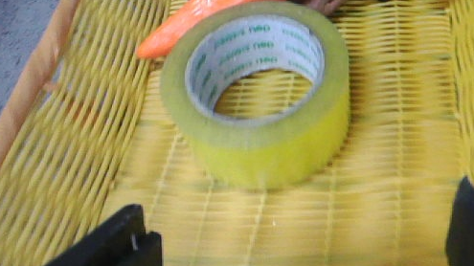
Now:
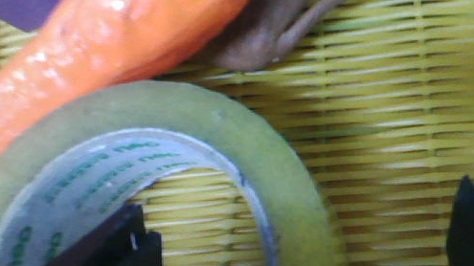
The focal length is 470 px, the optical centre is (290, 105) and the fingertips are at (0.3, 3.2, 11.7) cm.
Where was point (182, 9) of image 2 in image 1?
out of view
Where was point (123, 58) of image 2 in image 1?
out of view
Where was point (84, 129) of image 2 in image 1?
[239, 15]
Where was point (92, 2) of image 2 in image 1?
out of view
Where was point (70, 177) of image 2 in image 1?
[226, 38]
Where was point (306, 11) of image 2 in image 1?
out of view
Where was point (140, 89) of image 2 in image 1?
out of view
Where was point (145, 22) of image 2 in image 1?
out of view
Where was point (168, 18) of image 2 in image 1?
out of view
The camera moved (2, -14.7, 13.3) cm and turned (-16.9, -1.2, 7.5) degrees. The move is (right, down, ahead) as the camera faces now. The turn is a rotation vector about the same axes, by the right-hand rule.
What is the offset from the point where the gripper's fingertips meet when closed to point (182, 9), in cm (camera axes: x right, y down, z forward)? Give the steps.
Same point in image 1: out of view, so can't triangulate
Depth ≈ 13.9 cm
Right of the camera = (x − centre x) × depth ÷ focal length = (182 − 290) × 13.9 ÷ 470 = -3.2 cm
Down from the camera = (y − centre y) × depth ÷ focal length = (9 − 105) × 13.9 ÷ 470 = -2.8 cm
From the fingertips = (right, down, depth) − fingertips = (-3.2, -2.8, 13.9) − (0.3, 3.2, 11.7) = (-3.5, -6.0, 2.2) cm
Would the fingertips close on that exact spot? no
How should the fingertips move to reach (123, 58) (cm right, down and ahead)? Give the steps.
Same point in image 1: out of view, so can't triangulate
Depth ≈ 14.4 cm
Right of the camera = (x − centre x) × depth ÷ focal length = (123 − 290) × 14.4 ÷ 470 = -5.1 cm
Down from the camera = (y − centre y) × depth ÷ focal length = (58 − 105) × 14.4 ÷ 470 = -1.4 cm
From the fingertips = (right, down, depth) − fingertips = (-5.1, -1.4, 14.4) − (0.3, 3.2, 11.7) = (-5.4, -4.6, 2.7) cm
Would the fingertips close on that exact spot? no
